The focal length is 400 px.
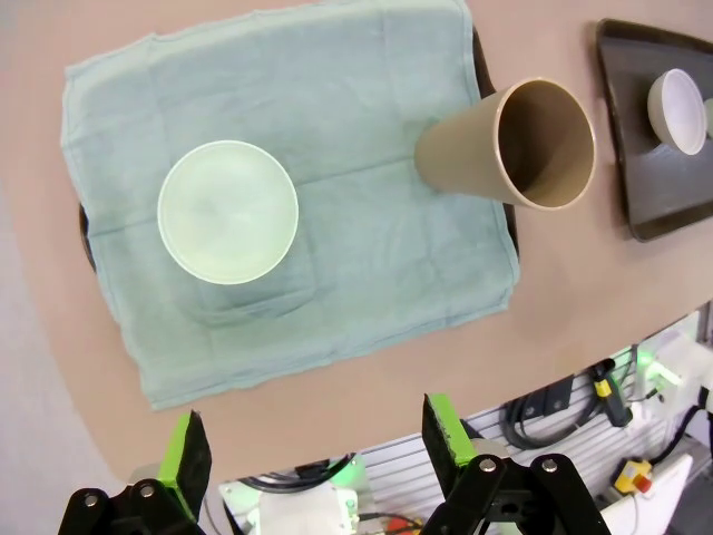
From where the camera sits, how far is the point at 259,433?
415 mm

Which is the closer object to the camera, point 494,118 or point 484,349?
point 494,118

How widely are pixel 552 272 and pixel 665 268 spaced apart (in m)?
0.233

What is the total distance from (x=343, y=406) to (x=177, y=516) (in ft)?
1.169

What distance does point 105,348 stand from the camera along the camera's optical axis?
36.9cm

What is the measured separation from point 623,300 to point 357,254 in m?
0.377

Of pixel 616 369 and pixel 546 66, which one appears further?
pixel 616 369

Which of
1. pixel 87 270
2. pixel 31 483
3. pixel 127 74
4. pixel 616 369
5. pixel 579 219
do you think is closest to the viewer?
pixel 127 74

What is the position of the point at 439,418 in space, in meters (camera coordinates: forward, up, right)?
(0.120, -0.045, 0.029)

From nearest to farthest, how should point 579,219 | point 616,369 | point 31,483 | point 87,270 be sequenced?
1. point 87,270
2. point 579,219
3. point 616,369
4. point 31,483

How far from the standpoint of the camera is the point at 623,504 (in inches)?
27.37

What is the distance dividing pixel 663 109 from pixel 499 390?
1.327 feet

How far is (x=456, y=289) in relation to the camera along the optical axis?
0.392m

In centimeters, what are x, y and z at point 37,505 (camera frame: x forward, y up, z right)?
(105.4, -90.5, -122.6)

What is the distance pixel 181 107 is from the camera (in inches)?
12.84

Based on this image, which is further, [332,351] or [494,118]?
[332,351]

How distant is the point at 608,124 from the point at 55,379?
4.691 feet

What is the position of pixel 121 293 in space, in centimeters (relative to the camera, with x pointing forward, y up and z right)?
(34.0, -1.7, -21.3)

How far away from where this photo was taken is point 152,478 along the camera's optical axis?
94mm

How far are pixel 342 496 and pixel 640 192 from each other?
0.624 metres

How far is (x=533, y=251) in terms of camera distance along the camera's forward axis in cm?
42.0

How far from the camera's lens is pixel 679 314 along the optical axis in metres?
0.493

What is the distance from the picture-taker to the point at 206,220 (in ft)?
1.155
